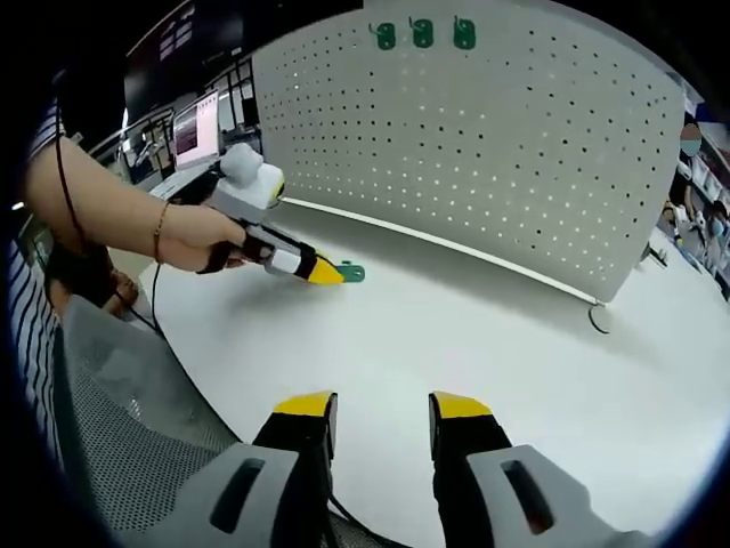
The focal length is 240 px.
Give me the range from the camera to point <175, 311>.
28.3 centimeters.
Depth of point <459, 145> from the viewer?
26.0 centimeters.
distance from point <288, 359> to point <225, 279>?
19.8 centimeters.
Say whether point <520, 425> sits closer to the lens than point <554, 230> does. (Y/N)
Y.
